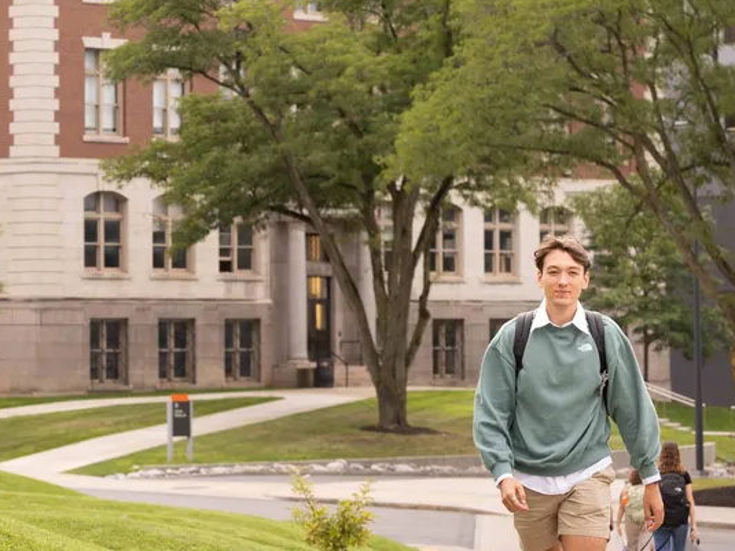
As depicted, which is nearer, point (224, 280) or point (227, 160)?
point (227, 160)

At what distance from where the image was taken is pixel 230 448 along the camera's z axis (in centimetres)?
5900

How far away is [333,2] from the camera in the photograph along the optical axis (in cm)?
5913

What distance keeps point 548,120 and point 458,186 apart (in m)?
13.7

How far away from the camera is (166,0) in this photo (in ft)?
192

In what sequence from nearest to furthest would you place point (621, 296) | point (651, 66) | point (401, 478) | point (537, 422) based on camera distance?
point (537, 422), point (651, 66), point (401, 478), point (621, 296)

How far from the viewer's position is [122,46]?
59.9 m

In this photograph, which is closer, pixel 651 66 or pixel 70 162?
pixel 651 66

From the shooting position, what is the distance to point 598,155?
4677 cm

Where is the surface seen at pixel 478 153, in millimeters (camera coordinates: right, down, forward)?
(2348, -2585, 48453)

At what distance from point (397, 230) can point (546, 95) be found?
15.6 metres

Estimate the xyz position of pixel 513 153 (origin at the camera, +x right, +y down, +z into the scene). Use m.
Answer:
(3.07, -2.59, 48.49)

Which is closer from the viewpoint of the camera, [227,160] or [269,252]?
[227,160]

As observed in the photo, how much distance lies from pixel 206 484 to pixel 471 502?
687 centimetres

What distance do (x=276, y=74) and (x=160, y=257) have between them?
16973 millimetres

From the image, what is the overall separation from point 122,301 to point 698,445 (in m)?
24.3

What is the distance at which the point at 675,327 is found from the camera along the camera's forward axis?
70.5 meters

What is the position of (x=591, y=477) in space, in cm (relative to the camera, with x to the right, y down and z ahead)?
(103, 93, 1065)

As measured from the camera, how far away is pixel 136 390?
72.9 metres

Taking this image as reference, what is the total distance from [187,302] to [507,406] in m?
64.7

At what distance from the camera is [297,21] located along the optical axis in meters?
76.9

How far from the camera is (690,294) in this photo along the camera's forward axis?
7585cm

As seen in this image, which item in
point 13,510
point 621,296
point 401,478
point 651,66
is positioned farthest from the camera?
point 621,296
